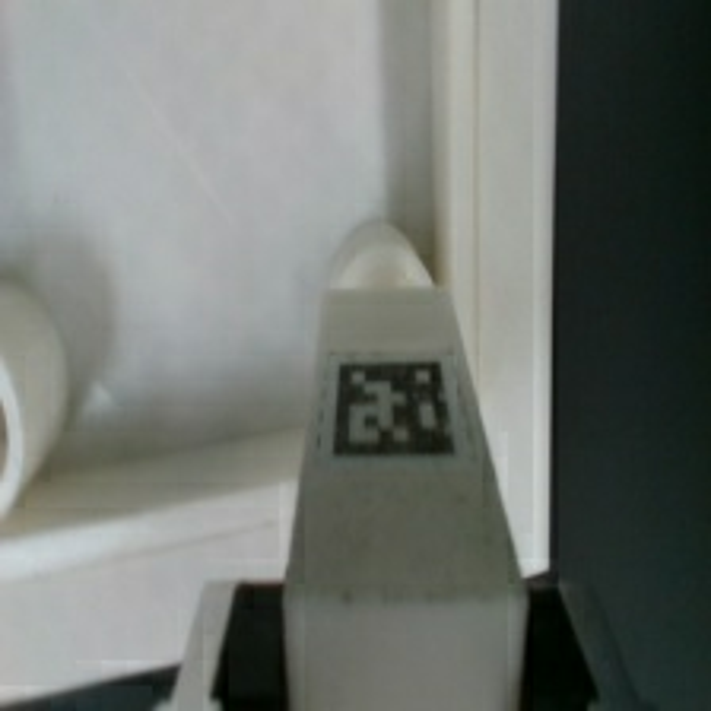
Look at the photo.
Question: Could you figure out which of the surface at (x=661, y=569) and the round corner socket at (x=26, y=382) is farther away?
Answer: surface at (x=661, y=569)

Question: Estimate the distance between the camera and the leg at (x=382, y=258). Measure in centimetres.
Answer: 13.6

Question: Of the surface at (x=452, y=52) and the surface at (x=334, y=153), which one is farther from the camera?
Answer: surface at (x=334, y=153)

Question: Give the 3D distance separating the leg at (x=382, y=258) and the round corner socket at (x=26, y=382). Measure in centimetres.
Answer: 9.8

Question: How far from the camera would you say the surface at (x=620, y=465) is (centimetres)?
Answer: 17.8

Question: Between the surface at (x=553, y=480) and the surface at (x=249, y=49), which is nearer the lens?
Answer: surface at (x=249, y=49)

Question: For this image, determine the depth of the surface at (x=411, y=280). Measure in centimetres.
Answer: 13.5

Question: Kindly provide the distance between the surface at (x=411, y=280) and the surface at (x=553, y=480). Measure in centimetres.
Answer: 7.8

